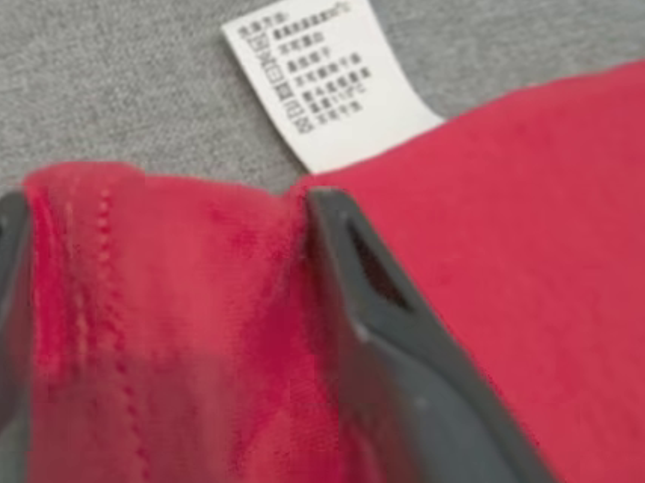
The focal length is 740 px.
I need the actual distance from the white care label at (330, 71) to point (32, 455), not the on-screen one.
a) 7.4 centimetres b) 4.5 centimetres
a
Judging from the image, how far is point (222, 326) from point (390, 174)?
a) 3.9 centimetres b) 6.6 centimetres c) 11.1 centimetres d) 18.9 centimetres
a
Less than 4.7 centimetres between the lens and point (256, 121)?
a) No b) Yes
a
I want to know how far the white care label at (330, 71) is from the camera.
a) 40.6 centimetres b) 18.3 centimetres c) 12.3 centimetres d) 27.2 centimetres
c
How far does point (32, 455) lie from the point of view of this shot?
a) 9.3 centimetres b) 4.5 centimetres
a
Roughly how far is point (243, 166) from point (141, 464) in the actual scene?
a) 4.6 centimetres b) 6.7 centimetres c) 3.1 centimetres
a
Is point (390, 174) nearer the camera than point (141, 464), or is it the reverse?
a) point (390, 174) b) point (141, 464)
b
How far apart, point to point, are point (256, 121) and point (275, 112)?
0.4 centimetres
